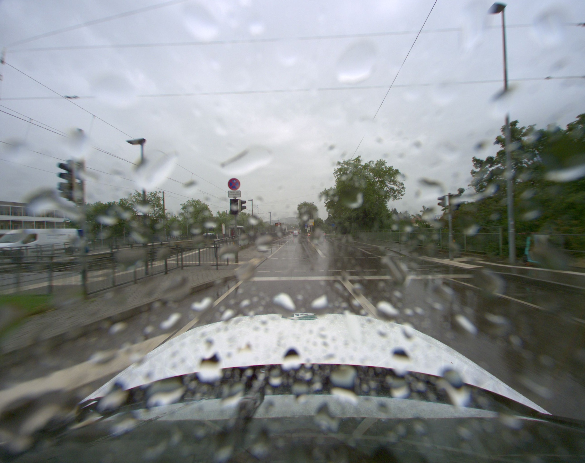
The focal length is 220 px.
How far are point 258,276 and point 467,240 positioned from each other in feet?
36.8

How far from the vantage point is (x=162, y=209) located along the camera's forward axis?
46.3 metres

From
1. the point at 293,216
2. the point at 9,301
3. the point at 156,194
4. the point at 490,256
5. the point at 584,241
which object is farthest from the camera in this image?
the point at 293,216

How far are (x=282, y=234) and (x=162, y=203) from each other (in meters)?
30.3

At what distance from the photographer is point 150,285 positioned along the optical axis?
5881 mm

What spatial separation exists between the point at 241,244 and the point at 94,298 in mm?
13989

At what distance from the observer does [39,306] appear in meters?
3.98

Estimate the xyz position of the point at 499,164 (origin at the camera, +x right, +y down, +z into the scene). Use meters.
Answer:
(16.52, -5.25, 17.83)

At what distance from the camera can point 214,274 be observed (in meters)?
7.24

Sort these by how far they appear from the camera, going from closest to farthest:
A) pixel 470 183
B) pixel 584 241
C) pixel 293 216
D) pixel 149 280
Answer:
pixel 149 280
pixel 584 241
pixel 470 183
pixel 293 216

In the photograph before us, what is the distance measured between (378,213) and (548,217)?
24442 mm

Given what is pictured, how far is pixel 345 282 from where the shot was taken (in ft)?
21.5

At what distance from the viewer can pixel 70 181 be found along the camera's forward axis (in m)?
6.30

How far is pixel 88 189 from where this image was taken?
6.78m

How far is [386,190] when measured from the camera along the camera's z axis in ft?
109

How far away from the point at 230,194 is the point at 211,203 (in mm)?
992

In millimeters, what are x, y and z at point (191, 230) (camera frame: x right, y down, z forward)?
(-32906, 115, 68209)

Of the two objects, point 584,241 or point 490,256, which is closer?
point 584,241

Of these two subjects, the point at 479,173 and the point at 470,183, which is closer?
the point at 479,173

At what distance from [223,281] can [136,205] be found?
47.1 meters

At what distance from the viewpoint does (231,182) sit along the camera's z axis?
10.6 m

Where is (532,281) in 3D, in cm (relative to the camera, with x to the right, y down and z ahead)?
(655, 139, 606)

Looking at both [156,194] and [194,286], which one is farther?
[156,194]
